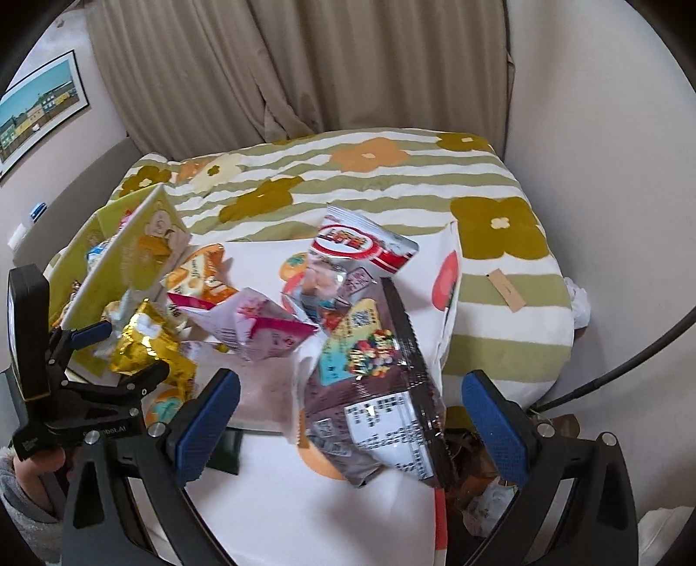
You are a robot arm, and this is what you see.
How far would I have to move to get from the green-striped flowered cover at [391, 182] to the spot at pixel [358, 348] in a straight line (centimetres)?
~72.1 cm.
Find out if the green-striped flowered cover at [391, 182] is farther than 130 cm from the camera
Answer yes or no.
No.
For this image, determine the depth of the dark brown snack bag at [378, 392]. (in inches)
~4.7 in.
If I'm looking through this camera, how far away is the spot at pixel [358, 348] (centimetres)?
~13.5 cm.
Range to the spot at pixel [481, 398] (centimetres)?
~8.9 cm.
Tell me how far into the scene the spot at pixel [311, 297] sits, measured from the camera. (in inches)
~8.9 in.
